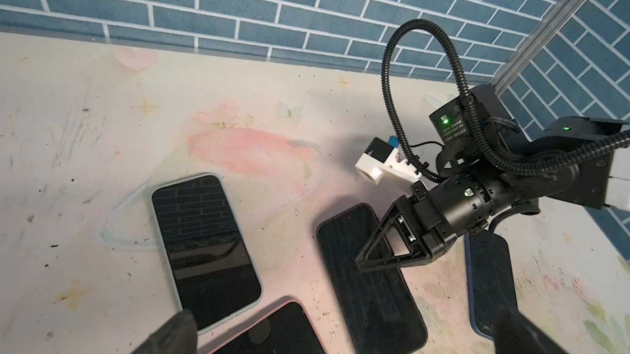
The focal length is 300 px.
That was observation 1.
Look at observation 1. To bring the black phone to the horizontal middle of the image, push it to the left.
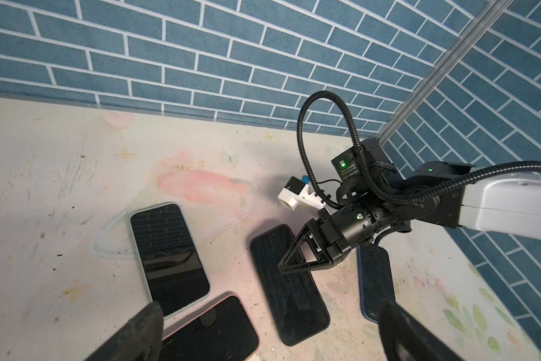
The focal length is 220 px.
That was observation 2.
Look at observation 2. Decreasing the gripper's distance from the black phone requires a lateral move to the right.
